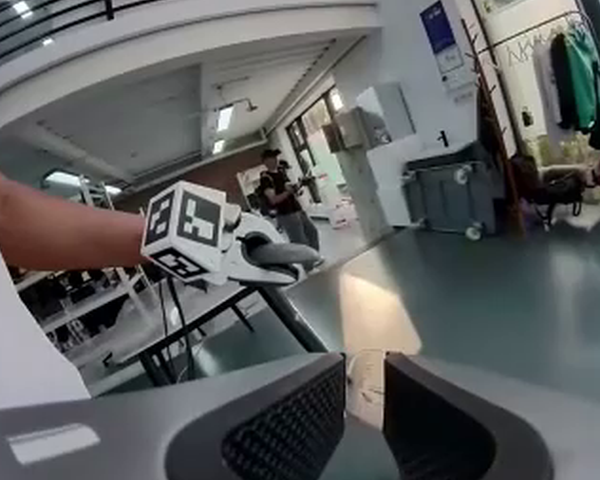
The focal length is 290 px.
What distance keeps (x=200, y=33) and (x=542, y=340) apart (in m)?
3.087

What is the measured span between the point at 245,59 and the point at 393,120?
187.6 centimetres

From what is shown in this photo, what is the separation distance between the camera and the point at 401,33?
2.342m

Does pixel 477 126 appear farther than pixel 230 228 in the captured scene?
Yes

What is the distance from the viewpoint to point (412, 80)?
2.530m

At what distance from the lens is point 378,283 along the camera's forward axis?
7.094 feet

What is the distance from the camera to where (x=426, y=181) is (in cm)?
250.6

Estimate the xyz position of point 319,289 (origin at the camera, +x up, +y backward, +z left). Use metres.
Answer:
(-0.441, -2.559, -0.169)

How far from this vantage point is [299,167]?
532.3 cm

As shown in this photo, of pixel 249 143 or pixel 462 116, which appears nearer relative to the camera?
pixel 462 116

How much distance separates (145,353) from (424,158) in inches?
98.91

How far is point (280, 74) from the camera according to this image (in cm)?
384.5

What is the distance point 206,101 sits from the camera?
354.7 cm

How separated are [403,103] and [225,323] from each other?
2.900 meters

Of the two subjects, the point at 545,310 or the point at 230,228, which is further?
the point at 545,310

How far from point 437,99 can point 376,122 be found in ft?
2.380

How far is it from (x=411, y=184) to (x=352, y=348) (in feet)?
6.036

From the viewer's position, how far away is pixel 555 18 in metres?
1.103

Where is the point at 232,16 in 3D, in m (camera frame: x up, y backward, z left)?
(1.887, -2.106, 0.667)

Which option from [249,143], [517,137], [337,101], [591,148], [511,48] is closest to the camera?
[591,148]

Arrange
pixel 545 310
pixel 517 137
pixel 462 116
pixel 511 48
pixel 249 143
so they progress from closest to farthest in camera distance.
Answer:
pixel 545 310 → pixel 511 48 → pixel 517 137 → pixel 462 116 → pixel 249 143

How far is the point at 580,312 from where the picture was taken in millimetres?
917

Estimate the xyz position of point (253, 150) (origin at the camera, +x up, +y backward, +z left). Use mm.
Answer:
(1677, -5402, 919)
